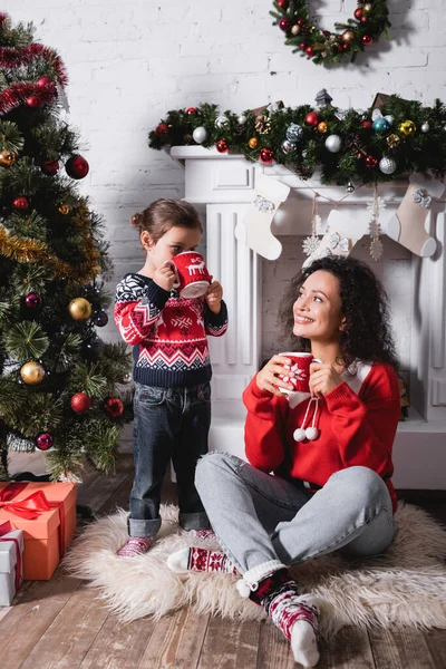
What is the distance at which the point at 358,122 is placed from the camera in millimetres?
2350

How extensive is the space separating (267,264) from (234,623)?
1733 mm

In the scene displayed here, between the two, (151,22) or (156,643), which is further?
(151,22)

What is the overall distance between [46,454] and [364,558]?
1.01m

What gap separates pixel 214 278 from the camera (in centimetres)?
265

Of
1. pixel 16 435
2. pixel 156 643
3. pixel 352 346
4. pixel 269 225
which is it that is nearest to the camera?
pixel 156 643

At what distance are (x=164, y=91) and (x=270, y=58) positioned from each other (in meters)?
0.46

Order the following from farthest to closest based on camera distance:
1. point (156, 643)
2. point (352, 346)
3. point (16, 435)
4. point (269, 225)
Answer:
point (269, 225), point (16, 435), point (352, 346), point (156, 643)

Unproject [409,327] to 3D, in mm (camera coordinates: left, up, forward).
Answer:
(-803, 31, 2920)

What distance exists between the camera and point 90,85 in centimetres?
290

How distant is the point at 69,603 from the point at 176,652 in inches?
13.8

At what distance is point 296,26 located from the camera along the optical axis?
272cm

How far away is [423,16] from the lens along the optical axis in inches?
107

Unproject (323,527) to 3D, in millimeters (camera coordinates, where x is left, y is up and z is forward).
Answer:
(-227, -436, 1528)

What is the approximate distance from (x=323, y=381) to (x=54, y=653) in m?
0.82

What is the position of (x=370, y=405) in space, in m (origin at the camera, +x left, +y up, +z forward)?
(-0.38, -0.18, 1.73)

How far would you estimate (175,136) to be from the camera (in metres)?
2.58

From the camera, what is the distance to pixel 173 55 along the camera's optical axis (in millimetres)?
2852

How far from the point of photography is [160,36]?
112 inches

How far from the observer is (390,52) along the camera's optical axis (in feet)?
9.02

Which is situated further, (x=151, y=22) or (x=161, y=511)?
(x=151, y=22)

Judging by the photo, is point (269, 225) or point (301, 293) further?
point (269, 225)

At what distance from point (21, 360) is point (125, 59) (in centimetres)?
151
